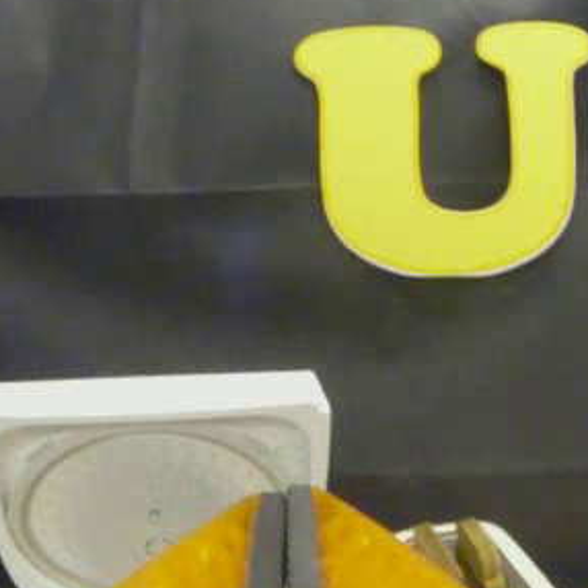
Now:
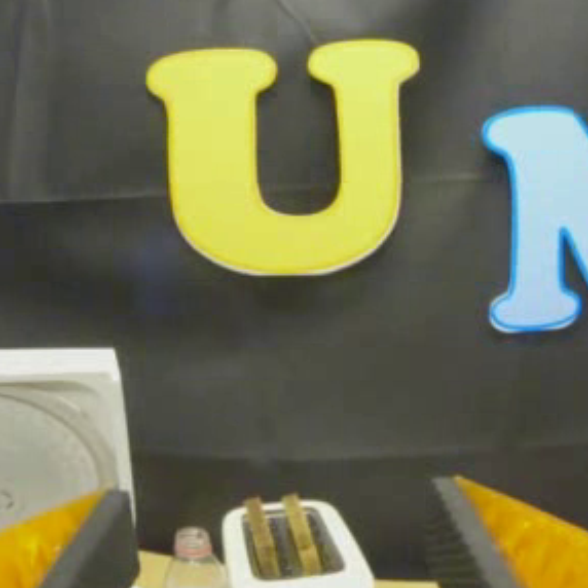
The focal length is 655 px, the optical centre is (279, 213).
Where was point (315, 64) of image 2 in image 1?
[484, 47]
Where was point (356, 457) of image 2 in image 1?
[508, 472]
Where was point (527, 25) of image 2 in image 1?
out of view
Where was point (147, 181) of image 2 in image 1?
[288, 172]
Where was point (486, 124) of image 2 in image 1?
out of view
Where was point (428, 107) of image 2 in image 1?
out of view
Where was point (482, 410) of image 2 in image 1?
out of view
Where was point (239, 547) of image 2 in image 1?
hidden
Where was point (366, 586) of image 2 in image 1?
out of view
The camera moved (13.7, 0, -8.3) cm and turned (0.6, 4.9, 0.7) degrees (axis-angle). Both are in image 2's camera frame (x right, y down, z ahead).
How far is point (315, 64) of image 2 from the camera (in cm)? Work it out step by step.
In image 1: (484, 47)
Lens distortion: too large to triangulate
Estimated depth ~ 87.9 cm
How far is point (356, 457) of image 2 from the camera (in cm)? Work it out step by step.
In image 1: (508, 472)
Lens distortion: too large to triangulate
Estimated depth ~ 87.5 cm
